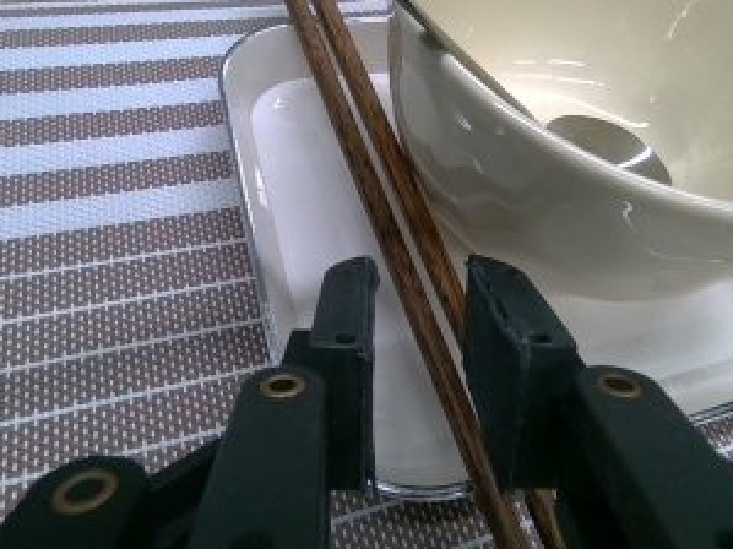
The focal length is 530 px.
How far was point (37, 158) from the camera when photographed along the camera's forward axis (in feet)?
0.50

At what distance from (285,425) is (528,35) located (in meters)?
0.15

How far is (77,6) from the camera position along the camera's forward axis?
200 millimetres

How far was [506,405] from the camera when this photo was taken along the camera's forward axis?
0.245 ft

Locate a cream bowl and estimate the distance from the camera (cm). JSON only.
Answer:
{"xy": [641, 113], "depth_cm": 17.2}

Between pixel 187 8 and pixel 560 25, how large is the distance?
13.9 centimetres

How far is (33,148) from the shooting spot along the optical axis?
0.15m

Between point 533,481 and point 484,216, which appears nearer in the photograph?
point 533,481

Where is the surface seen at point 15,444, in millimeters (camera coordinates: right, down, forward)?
(-75, 36, 113)

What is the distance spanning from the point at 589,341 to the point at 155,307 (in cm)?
11.4

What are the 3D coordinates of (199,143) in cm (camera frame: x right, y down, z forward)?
(-5.2, -4.1, 16.5)

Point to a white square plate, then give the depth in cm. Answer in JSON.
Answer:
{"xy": [297, 162], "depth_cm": 16.5}

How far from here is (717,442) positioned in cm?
13.5

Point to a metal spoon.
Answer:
(592, 138)

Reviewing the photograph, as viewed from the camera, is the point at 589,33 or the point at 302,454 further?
the point at 589,33

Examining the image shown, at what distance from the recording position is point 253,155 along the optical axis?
0.533ft

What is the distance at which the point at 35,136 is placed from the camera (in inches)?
6.21

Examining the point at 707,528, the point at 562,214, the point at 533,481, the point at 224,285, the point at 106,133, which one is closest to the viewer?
the point at 707,528

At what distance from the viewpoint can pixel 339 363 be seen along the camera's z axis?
0.238 ft

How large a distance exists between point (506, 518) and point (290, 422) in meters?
0.04
